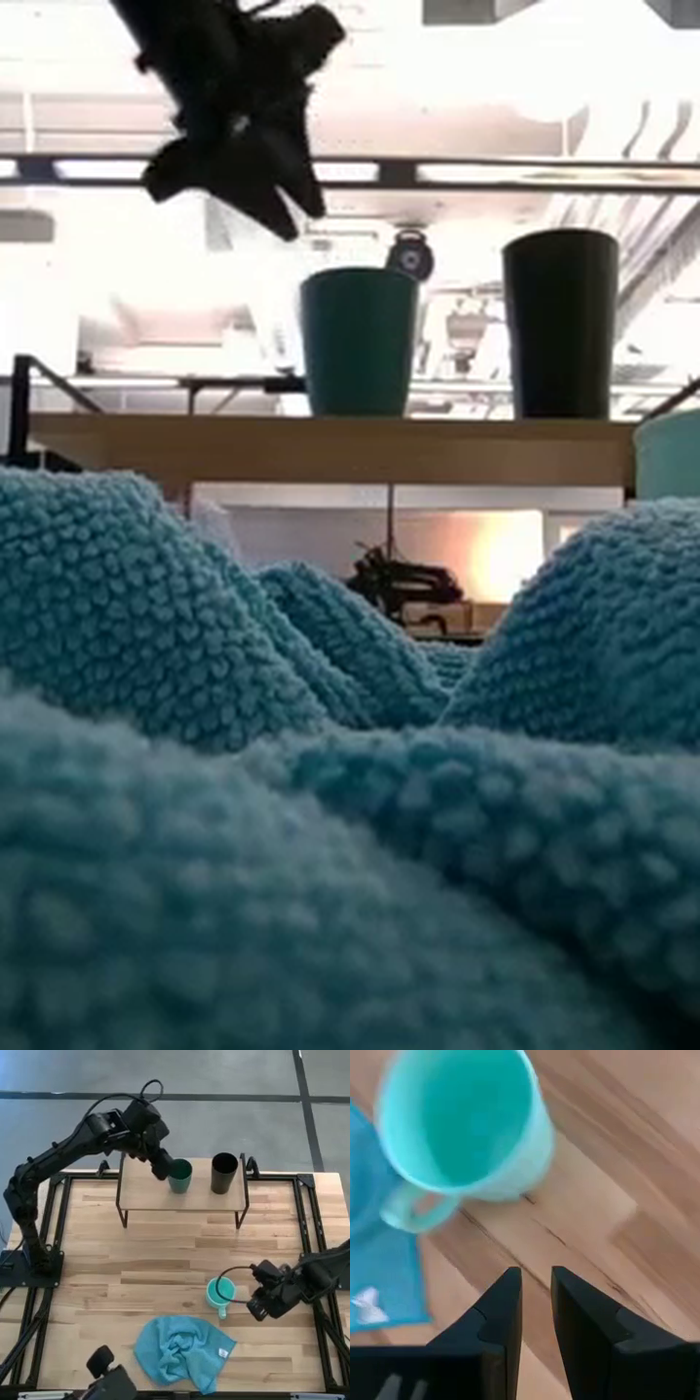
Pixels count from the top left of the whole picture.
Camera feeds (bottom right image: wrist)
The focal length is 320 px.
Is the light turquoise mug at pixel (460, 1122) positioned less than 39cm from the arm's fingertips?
Yes.

